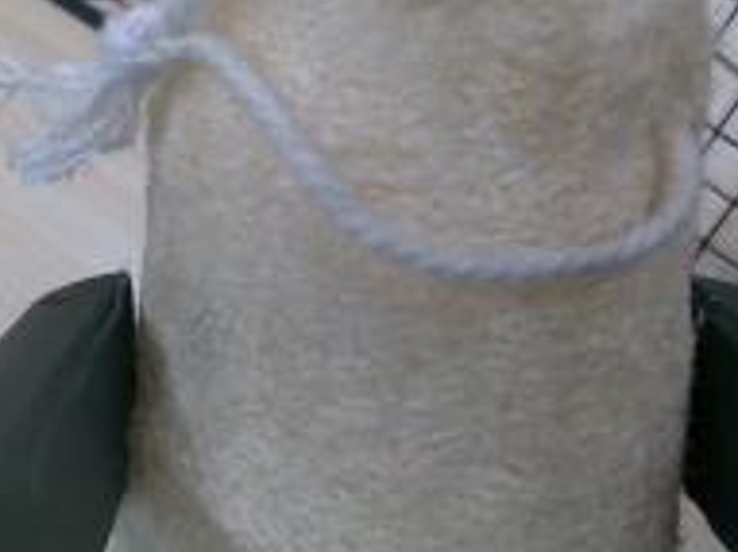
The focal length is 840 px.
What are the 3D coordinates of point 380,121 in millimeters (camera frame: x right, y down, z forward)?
(1, -13, 70)

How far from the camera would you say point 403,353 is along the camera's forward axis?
0.072m

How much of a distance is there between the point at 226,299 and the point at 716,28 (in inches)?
6.87

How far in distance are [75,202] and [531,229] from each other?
22.9 centimetres

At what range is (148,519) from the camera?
88mm

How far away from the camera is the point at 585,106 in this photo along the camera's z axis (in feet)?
0.231

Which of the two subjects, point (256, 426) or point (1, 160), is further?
point (1, 160)

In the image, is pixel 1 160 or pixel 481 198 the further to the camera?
pixel 1 160

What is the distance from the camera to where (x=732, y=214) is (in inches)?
8.45

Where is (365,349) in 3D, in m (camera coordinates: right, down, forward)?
(0.000, 0.006, 0.072)

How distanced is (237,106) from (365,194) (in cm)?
1.4

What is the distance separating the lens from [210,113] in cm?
7.4

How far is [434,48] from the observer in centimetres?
6.8

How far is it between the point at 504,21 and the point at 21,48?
24.0cm

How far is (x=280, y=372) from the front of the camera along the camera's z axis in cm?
7.5

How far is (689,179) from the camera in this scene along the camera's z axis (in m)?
0.076

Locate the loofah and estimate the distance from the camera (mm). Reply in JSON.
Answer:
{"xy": [415, 337], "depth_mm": 72}
